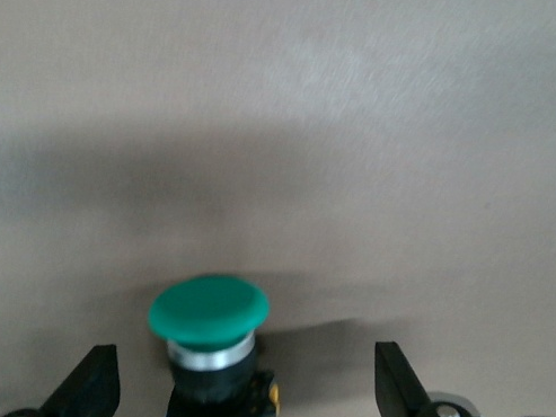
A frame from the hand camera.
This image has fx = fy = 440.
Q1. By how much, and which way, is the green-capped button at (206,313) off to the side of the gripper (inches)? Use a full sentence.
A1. The TCP must translate sideways to align with the green-capped button at (206,313), by 0.4 in left.

